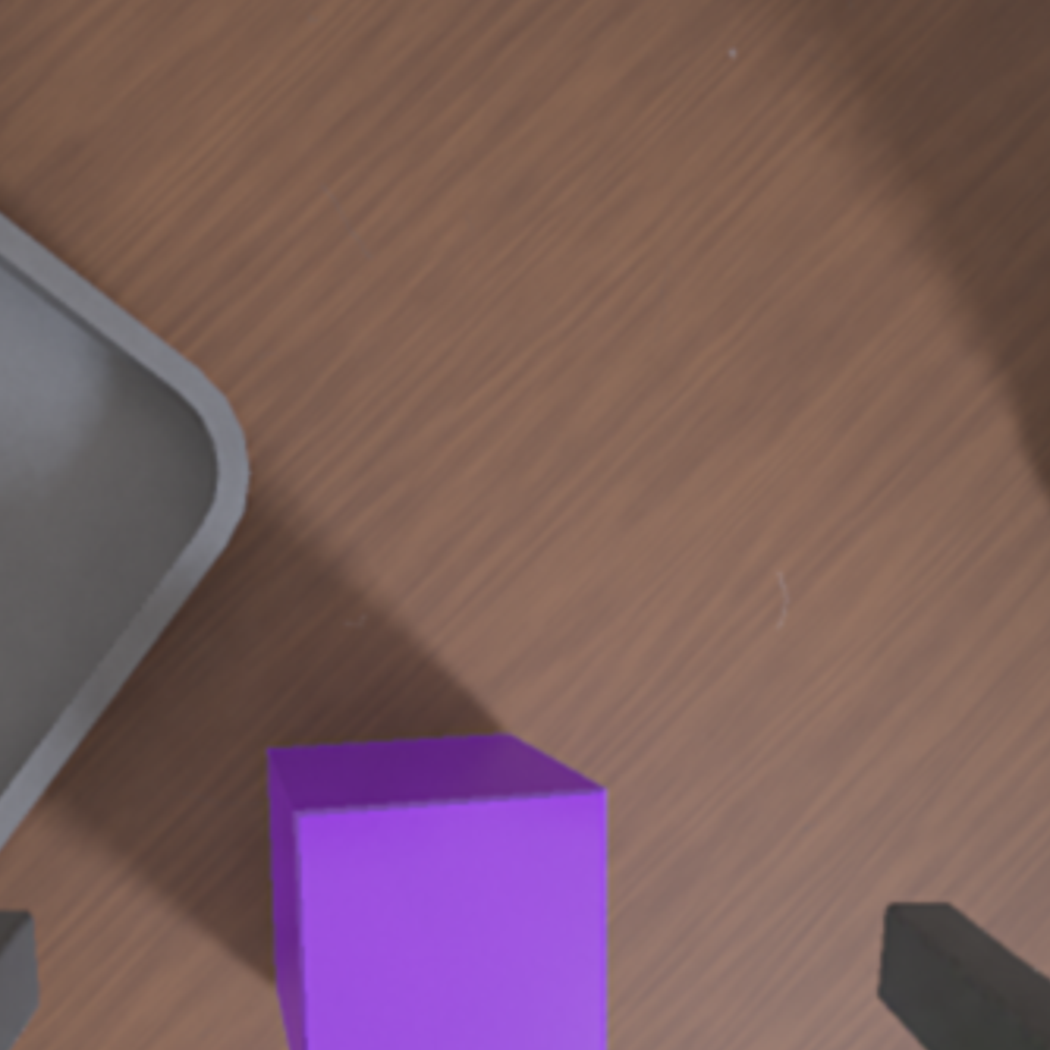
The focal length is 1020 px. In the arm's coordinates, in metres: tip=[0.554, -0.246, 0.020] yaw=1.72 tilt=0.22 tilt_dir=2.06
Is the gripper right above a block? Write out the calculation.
Block: pixel (435, 922)
Going straight down, the gripper lands at: (398, 863)
Offset right in the image: about 0.007 m
Offset up in the image: about -0.010 m
Image right, in the arm's axes = (cos(yaw), sin(yaw)) = (cos(1.72), sin(1.72)) = (-0.149, 0.989)
Image up, in the arm's axes = (-sin(yaw), cos(yaw)) = (-0.989, -0.149)
Move = offset right * image right + offset up * image up = 0.007 * (-0.149, 0.989) + (-0.010) * (-0.989, -0.149) = (0.009, 0.008) m
New position = tip + move = (0.554, -0.246) + (0.009, 0.008) = (0.563, -0.238) m
Distance to move = sqrt(0.009^2 + 0.008^2) = 0.012 m
Lined up (within 0.02 m)? 0.012 < 0.02, so yes
